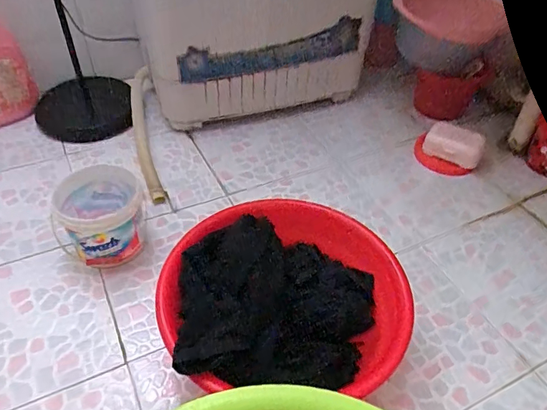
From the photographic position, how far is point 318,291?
73.4cm

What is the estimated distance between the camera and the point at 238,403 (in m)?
0.494

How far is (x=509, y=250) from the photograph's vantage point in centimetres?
92.1

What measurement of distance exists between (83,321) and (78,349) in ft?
0.179

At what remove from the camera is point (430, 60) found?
1200 mm

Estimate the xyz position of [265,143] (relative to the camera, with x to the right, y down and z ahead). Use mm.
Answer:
(-19, -154, 1122)

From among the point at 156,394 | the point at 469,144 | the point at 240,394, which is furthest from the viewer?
the point at 469,144

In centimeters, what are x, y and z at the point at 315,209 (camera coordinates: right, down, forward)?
(7.5, 0.7, 80.0)

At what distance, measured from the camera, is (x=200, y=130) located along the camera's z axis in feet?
3.787

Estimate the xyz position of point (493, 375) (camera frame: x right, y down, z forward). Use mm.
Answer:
(356, 275, 728)

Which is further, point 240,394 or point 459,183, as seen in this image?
point 459,183

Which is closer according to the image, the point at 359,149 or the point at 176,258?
the point at 176,258

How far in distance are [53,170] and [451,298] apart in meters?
0.864

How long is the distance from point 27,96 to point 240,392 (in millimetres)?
889

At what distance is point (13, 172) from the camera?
0.983 metres

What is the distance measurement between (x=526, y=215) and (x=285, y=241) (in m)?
0.567

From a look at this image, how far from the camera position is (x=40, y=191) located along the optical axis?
37.55 inches

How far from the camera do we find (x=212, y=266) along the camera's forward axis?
69.2 centimetres

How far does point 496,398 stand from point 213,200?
643 millimetres

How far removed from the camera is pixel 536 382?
720 millimetres

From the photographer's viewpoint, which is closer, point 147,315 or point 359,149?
point 147,315

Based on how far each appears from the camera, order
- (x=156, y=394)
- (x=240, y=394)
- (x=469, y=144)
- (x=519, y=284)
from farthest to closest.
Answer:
(x=469, y=144) > (x=519, y=284) > (x=156, y=394) > (x=240, y=394)

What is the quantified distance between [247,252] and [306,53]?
60.5 cm
